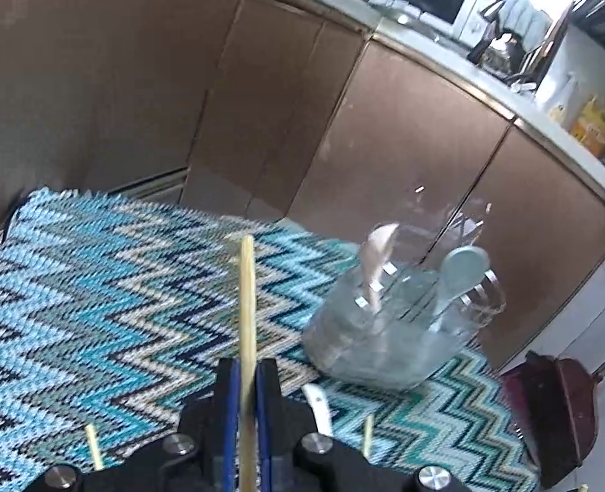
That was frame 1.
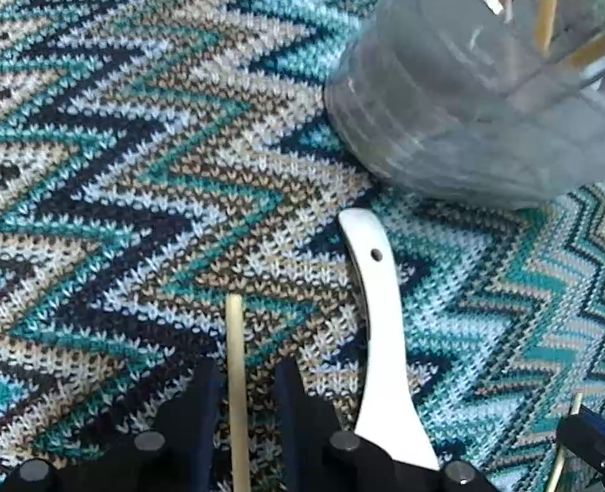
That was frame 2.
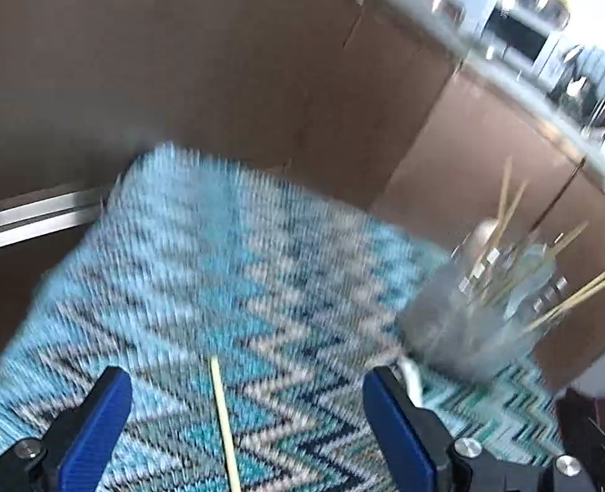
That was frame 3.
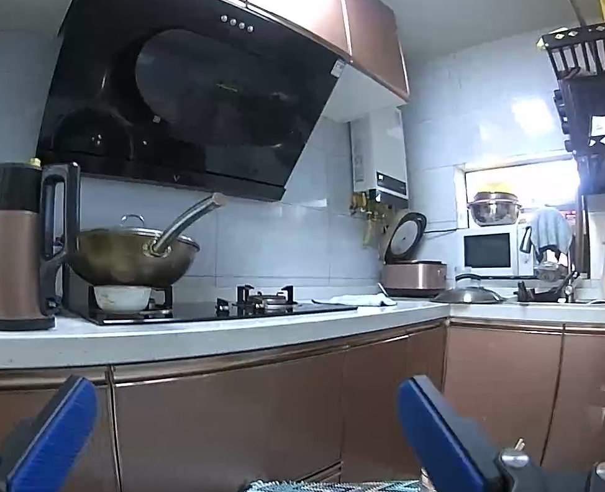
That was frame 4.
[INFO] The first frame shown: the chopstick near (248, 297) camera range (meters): 0.13
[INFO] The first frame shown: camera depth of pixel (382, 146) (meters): 1.05
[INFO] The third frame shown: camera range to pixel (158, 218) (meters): 0.35
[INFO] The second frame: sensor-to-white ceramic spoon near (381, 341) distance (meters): 0.13
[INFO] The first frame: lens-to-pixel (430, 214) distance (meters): 1.06
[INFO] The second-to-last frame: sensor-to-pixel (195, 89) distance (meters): 0.41
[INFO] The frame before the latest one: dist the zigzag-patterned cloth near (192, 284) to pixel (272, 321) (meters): 0.07
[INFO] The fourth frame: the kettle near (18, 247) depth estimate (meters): 0.45
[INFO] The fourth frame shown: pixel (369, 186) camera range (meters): 1.78
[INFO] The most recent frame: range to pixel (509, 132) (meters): 1.70
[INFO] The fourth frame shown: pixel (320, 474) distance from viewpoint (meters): 0.81
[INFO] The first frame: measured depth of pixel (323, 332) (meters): 0.33
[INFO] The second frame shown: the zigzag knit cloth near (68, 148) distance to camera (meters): 0.12
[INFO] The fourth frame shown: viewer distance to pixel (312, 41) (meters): 1.12
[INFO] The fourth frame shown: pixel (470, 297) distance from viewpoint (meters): 1.34
